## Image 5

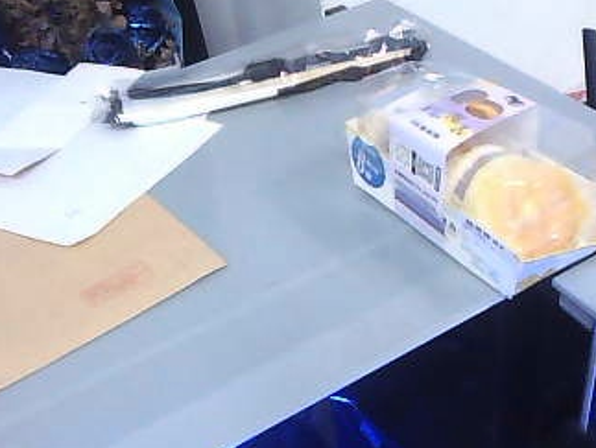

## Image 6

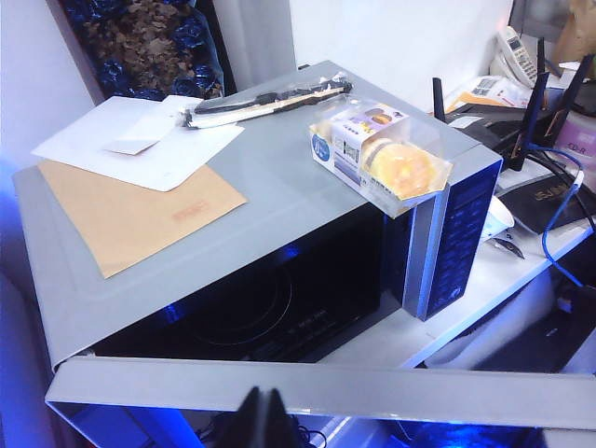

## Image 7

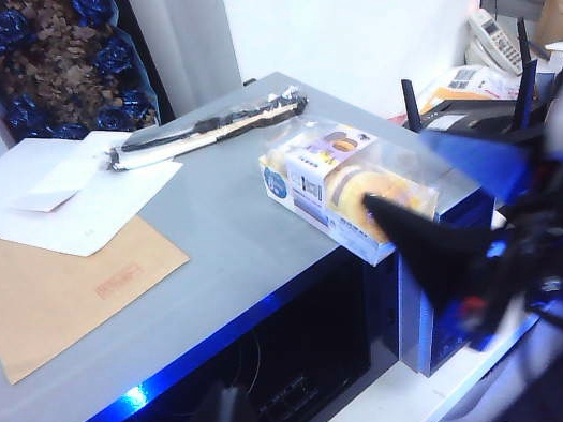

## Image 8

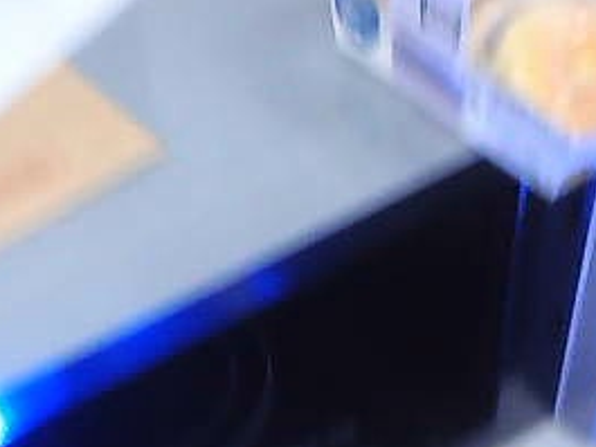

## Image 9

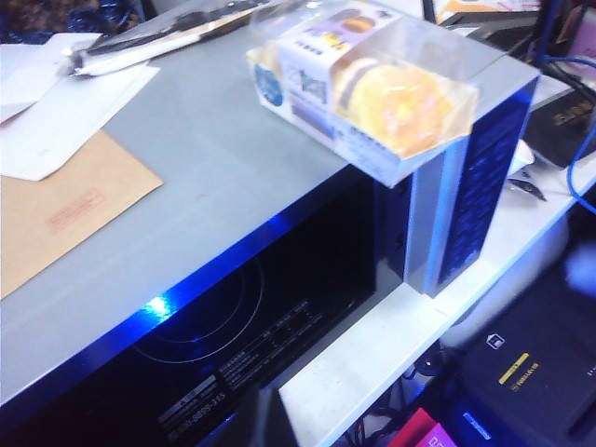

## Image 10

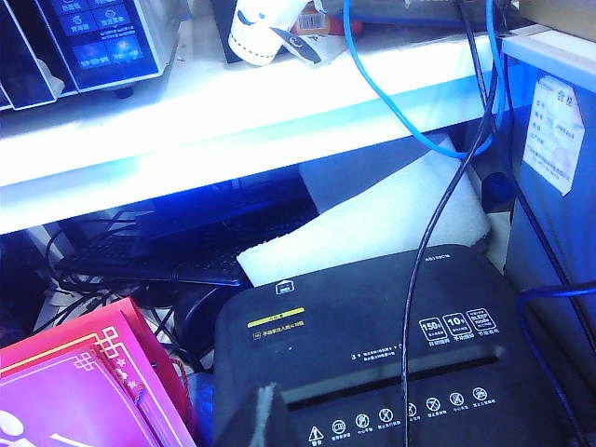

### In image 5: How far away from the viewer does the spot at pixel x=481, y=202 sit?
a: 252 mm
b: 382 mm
b

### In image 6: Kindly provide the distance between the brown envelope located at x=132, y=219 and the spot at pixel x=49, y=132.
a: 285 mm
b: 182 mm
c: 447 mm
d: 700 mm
c

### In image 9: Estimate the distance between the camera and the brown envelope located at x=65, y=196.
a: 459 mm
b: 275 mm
b

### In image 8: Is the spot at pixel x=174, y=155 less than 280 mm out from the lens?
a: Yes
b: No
b

